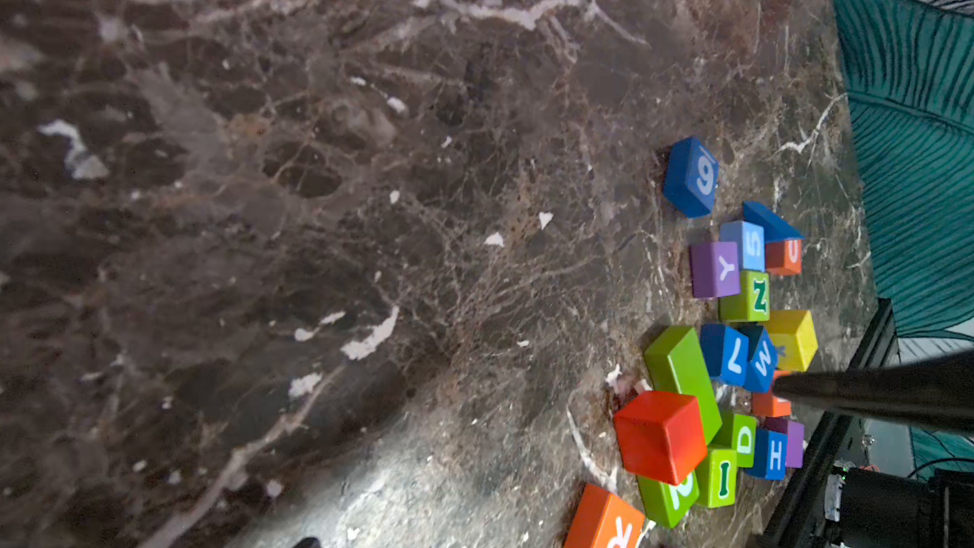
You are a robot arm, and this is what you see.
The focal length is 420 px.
* **the plain red block seen at (659, 423) width:** 38 millimetres
* **the plain red block seen at (659, 423) range from camera:** 183 millimetres
* **straight-line distance the plain red block seen at (659, 423) to the blue cube seen at (692, 173):** 127 millimetres
